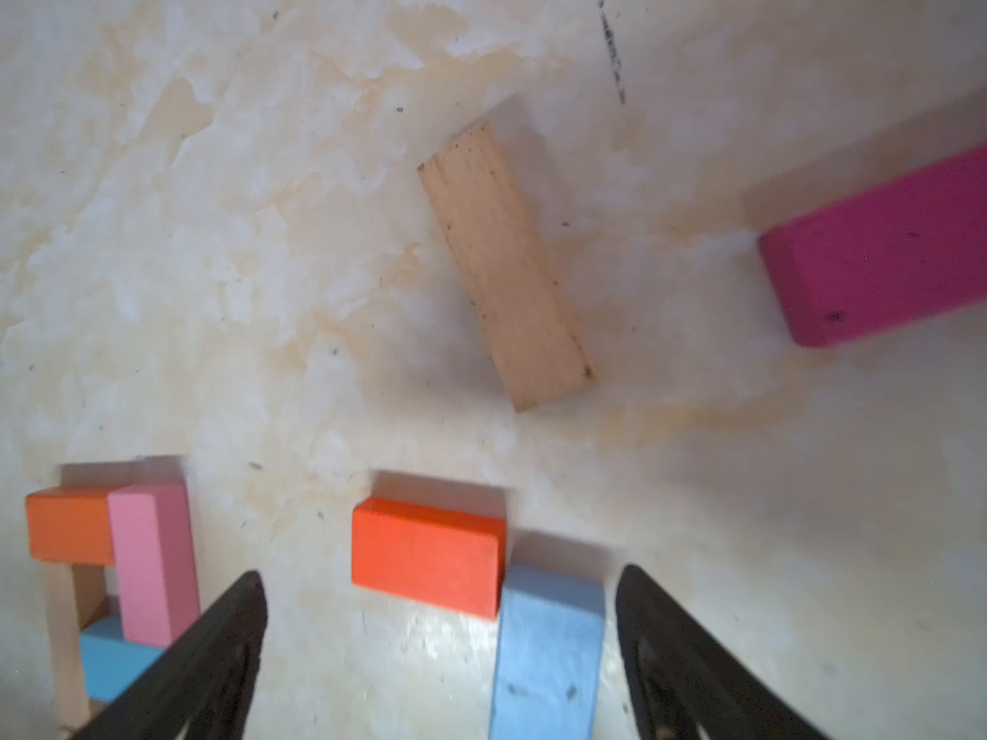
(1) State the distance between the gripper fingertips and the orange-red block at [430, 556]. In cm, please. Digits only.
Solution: 3.5
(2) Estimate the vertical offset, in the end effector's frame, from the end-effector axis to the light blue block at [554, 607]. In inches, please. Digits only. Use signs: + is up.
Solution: -0.8
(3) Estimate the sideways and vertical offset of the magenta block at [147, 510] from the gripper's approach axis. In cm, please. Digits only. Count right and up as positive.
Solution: -11.7, -3.8
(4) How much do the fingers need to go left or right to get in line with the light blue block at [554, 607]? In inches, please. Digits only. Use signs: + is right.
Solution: 1.3
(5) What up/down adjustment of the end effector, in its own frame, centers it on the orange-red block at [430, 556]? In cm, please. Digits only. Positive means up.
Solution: -2.0
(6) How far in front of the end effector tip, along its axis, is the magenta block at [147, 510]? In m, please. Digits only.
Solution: 0.063
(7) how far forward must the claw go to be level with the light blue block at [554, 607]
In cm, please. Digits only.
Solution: 1.3
